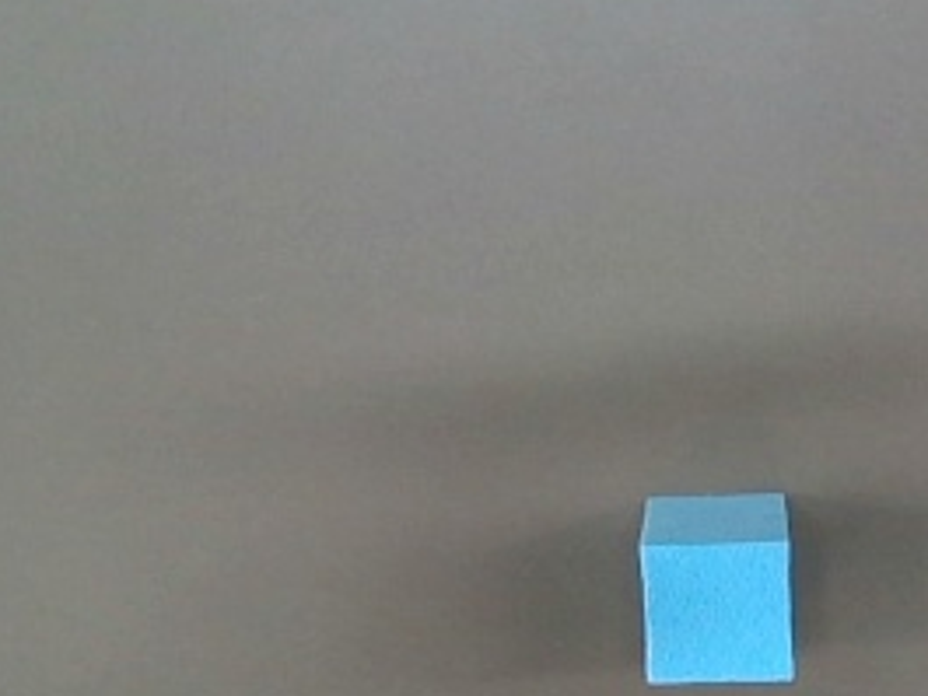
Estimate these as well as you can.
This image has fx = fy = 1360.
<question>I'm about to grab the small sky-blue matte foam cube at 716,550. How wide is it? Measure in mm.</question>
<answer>Roughly 56 millimeters.</answer>
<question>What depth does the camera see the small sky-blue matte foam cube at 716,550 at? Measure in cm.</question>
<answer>Roughly 53.2 centimeters.</answer>
